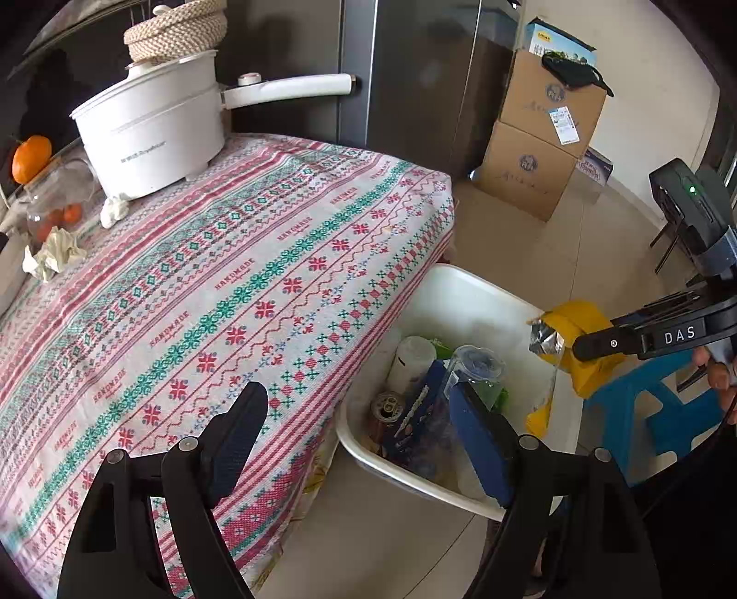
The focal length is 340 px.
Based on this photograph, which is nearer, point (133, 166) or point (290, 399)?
point (290, 399)

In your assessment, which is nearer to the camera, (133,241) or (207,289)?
(207,289)

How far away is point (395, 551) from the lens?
33.7cm

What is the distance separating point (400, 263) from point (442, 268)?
0.330 ft

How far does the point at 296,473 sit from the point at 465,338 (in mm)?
287

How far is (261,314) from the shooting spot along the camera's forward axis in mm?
199

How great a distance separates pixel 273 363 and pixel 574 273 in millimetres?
1008

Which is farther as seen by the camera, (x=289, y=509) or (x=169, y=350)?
(x=169, y=350)

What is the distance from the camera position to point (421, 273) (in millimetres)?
241

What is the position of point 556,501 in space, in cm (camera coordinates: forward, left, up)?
(14.5, -15.0, -14.6)

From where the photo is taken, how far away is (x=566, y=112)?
584 millimetres

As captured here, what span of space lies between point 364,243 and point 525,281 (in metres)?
0.661

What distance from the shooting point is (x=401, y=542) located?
0.346 m

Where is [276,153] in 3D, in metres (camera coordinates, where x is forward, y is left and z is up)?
(0.345, 0.118, 0.220)

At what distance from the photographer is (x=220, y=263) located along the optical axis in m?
0.228

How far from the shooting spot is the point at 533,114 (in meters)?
0.662

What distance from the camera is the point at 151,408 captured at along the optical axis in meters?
0.149

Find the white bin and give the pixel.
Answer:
[461, 286]
